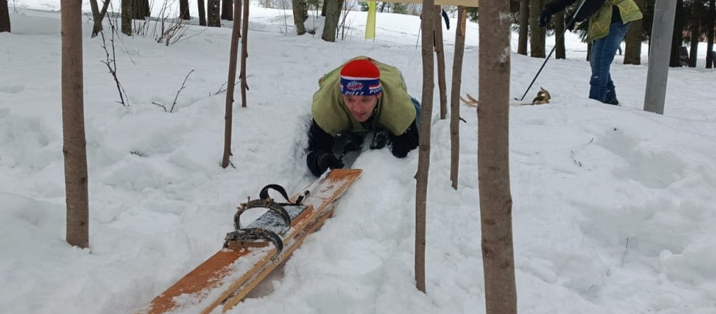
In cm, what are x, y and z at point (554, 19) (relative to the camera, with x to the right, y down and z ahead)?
(523, -367, 1381)

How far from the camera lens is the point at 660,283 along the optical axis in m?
2.10

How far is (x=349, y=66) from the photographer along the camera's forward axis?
3332 millimetres

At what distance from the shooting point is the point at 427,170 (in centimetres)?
183

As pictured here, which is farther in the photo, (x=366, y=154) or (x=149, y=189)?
(x=366, y=154)

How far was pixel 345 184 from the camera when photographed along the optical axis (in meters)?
2.96

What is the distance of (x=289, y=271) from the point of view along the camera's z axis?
210cm

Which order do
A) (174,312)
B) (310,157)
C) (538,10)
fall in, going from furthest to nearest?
(538,10) > (310,157) > (174,312)

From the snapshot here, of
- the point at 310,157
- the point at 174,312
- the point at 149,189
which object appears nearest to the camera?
the point at 174,312

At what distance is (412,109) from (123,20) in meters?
4.96

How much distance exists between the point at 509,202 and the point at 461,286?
102 cm

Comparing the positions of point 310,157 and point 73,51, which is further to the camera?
point 310,157

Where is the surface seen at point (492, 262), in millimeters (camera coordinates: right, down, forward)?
(291, 229, 1121)

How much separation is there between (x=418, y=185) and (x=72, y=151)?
4.23 ft

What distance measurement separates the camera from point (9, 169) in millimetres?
2714

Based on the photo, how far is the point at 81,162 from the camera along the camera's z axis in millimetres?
1933

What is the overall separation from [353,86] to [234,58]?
2.52 ft

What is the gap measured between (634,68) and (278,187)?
8.77 m

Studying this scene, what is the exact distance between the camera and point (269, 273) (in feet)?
6.70

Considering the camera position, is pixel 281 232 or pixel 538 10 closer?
pixel 281 232

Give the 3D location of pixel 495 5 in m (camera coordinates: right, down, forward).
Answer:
(0.27, -0.29, 1.00)

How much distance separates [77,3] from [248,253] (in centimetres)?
112

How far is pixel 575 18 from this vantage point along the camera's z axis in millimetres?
4304
